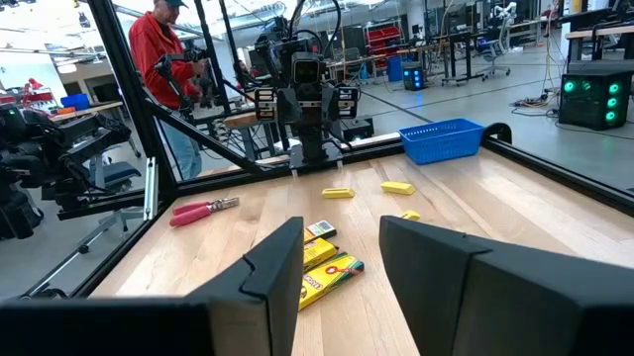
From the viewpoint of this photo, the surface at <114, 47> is 26 in away.
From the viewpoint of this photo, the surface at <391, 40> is 192 in away.
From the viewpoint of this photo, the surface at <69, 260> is 95 in away.
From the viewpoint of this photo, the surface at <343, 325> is 12 in away.
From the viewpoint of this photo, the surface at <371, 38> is 192 in away.
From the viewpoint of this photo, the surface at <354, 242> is 18 in away.
